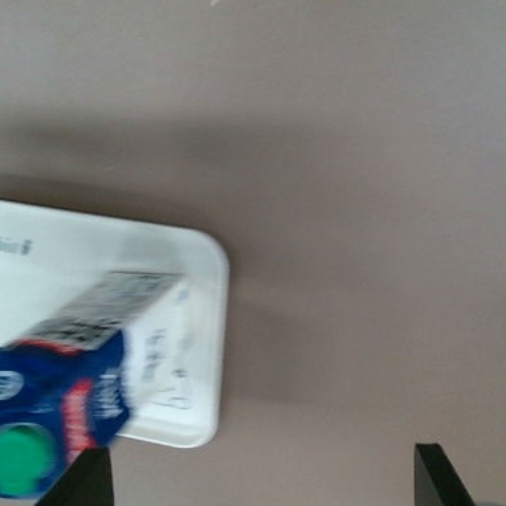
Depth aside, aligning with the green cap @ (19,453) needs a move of 136 mm to the left and 52 mm down.
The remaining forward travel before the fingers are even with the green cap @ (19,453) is 102 mm.
